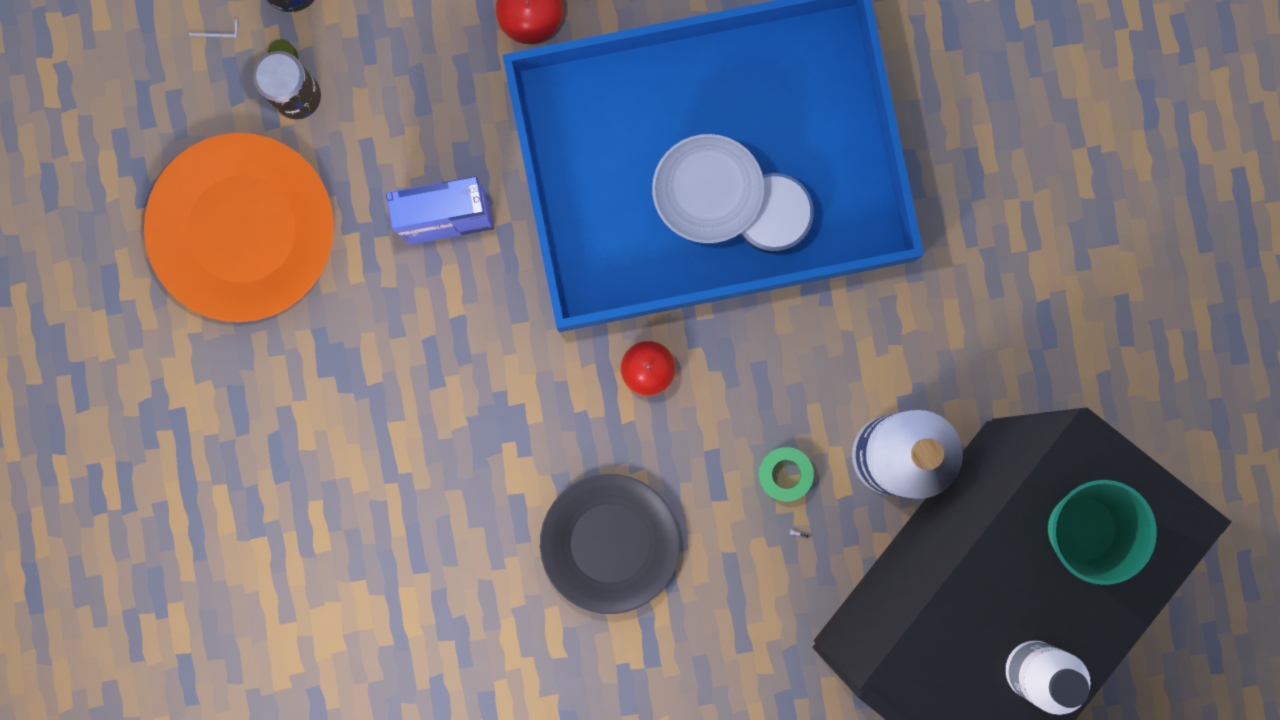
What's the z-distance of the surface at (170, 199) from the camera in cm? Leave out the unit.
245
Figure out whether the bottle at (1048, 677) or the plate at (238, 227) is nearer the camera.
bottle
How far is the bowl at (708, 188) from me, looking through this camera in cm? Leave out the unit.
242
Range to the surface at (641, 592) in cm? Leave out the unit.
243
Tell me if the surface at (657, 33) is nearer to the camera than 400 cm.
Yes
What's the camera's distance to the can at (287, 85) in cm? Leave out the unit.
233
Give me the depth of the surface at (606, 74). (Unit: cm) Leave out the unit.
247
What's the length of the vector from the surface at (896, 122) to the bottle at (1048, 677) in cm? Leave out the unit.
79
